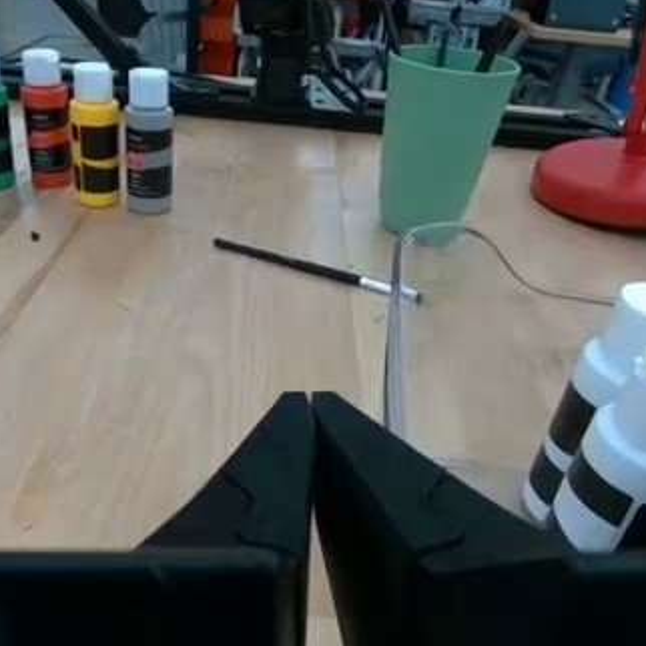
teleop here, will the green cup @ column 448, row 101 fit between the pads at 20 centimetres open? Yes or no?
Yes
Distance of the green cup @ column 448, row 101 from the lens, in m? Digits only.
0.417
